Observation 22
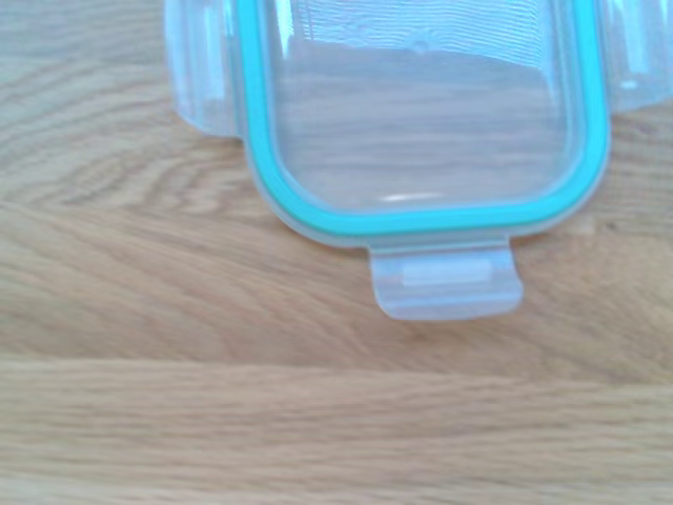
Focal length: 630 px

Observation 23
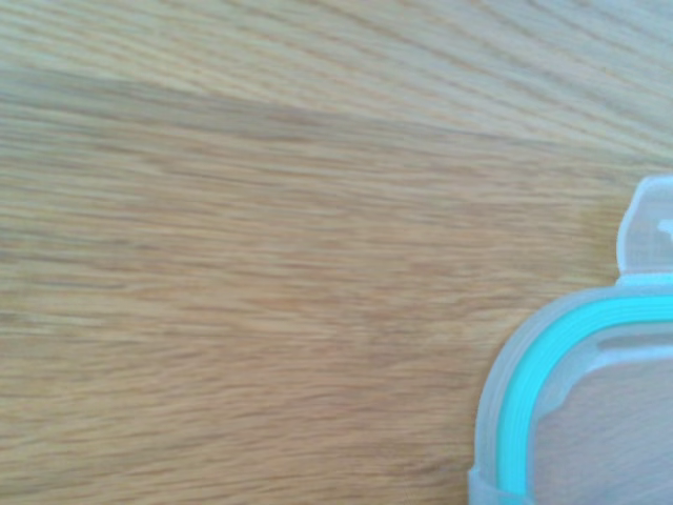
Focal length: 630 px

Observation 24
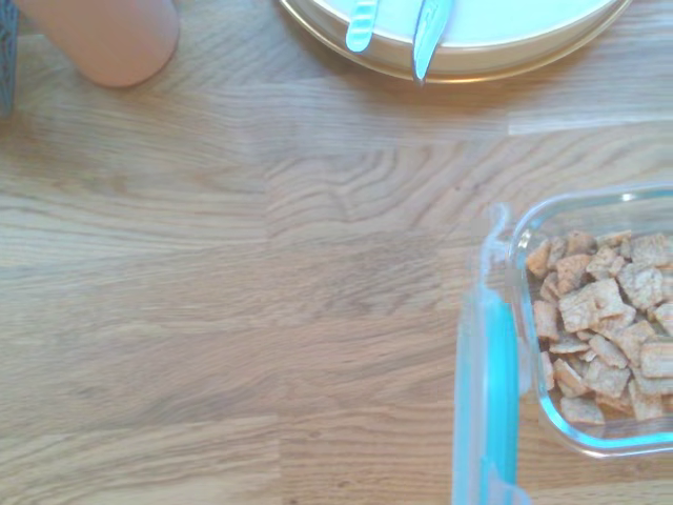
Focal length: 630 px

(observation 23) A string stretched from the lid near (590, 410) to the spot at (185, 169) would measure 11 cm.
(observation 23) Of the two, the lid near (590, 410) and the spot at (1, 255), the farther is the lid near (590, 410).
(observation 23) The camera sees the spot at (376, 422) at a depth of 14 cm.
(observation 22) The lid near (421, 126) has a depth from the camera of 23 cm.
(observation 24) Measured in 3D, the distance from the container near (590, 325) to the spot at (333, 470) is 16 cm.
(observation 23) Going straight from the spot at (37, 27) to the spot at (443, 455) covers 12 cm.
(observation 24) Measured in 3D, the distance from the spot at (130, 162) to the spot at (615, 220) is 29 cm.
